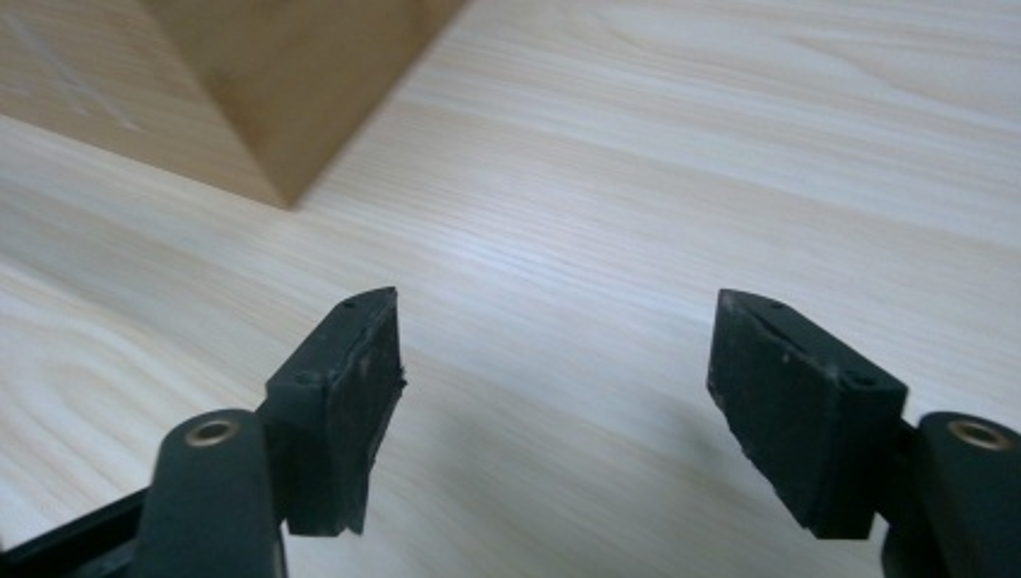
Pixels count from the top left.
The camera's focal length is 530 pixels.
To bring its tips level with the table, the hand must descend 1.7 centimetres.
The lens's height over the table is 11.6 centimetres.
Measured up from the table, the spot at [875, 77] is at 0.0 centimetres.
